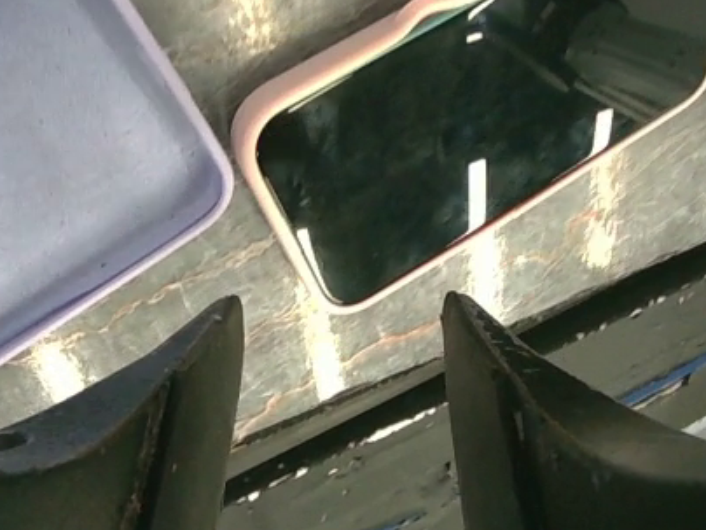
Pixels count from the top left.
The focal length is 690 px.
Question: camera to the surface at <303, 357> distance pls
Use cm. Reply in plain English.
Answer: The surface at <303, 357> lies at roughly 22.4 cm from the camera.

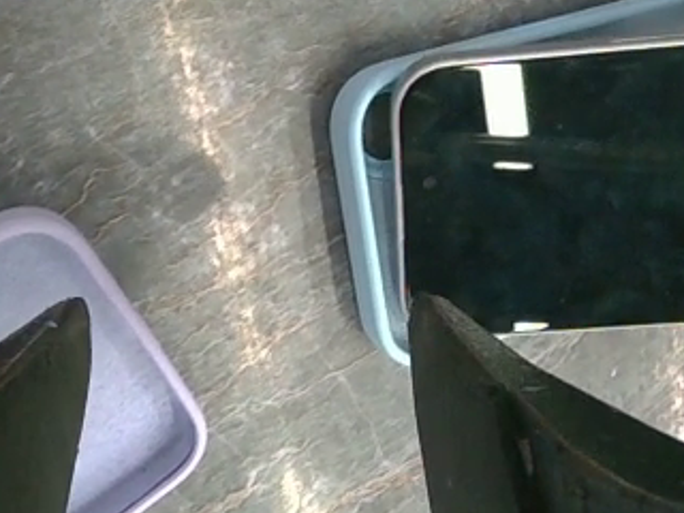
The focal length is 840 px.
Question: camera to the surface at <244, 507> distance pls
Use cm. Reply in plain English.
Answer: The surface at <244, 507> lies at roughly 21.8 cm from the camera.

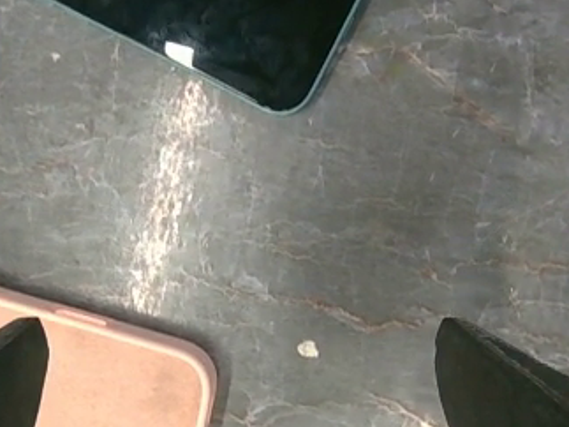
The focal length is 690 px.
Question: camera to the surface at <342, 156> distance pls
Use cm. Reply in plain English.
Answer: The surface at <342, 156> lies at roughly 23.0 cm from the camera.

